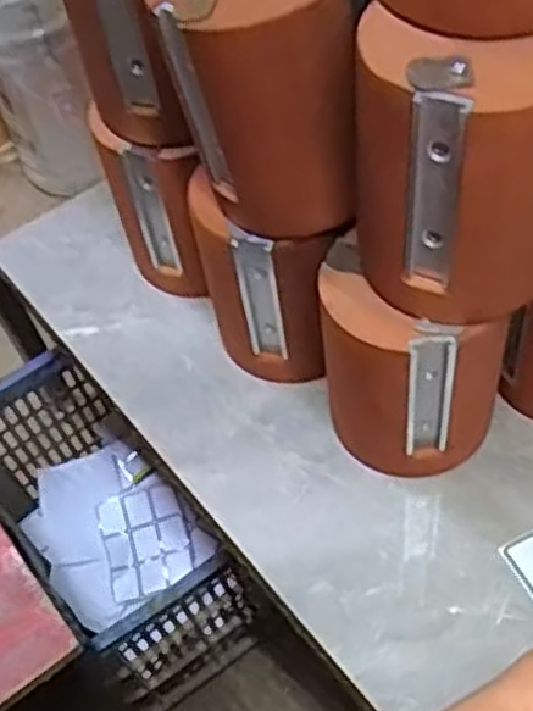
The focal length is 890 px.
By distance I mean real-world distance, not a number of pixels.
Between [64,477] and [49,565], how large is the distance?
0.13 meters

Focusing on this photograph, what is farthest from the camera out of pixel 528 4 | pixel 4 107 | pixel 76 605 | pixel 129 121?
pixel 76 605

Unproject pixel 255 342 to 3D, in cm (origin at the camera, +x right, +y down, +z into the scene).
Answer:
(-0.5, -0.6, 44.4)

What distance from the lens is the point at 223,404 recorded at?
1.505 feet

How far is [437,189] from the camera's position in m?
0.30

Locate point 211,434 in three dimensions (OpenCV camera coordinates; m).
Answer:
(-0.027, 0.040, 0.448)

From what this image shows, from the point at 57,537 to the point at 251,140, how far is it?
85.3 centimetres

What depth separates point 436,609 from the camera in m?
0.38

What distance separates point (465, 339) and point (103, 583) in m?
0.81

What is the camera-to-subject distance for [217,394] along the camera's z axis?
462mm

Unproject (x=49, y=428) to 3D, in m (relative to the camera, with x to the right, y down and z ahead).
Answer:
(-0.268, 0.091, 1.118)

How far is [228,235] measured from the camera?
15.34 inches

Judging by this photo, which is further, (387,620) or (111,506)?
(111,506)

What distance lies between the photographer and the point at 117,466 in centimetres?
113.1

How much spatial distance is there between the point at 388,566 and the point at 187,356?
0.522ft

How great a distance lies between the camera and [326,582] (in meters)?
0.39

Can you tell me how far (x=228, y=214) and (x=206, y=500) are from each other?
0.444 feet

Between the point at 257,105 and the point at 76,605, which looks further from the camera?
the point at 76,605

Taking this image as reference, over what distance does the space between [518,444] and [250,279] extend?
15.1cm

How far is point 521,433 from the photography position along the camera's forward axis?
0.43 metres

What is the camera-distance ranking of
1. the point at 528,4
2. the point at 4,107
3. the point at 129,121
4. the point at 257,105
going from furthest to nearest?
the point at 4,107, the point at 129,121, the point at 257,105, the point at 528,4

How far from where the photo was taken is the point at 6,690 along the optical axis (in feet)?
2.10

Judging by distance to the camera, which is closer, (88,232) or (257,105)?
(257,105)
